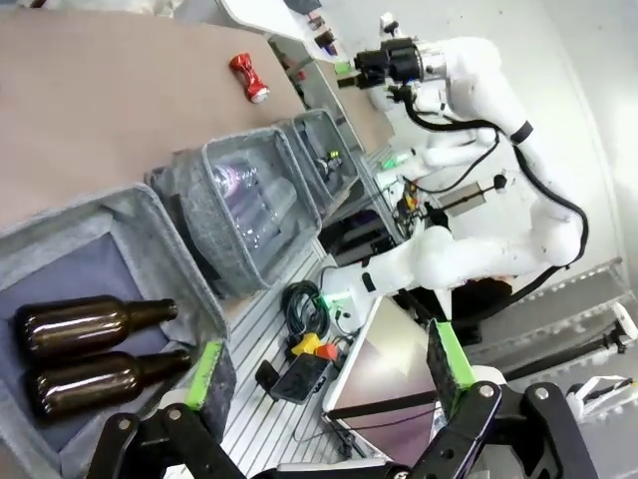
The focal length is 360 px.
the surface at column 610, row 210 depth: 2.90 meters
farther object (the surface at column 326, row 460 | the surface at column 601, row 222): the surface at column 601, row 222
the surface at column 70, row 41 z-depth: 0.40 meters
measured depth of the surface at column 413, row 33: 2.96 meters
